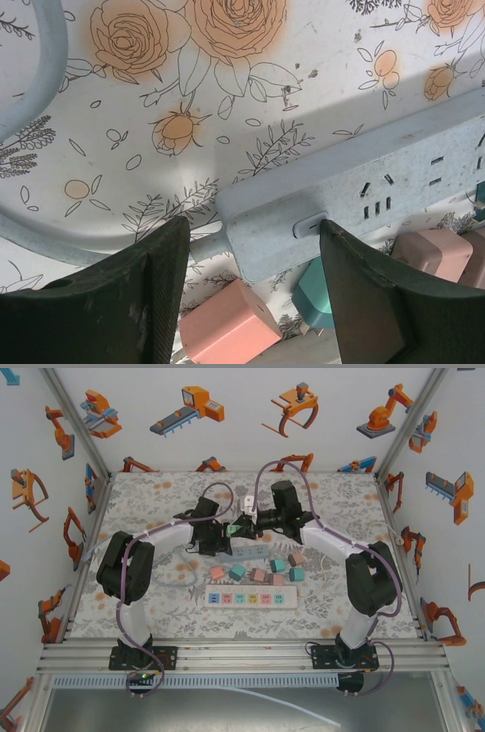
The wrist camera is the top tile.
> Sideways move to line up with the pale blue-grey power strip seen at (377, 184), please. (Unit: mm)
To be in line with the pale blue-grey power strip seen at (377, 184), the fingertips should slide 58mm right.
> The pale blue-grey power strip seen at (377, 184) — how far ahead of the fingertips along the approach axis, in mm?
Along the gripper's pointing direction, the pale blue-grey power strip seen at (377, 184) lies ahead of the fingertips by 15mm.
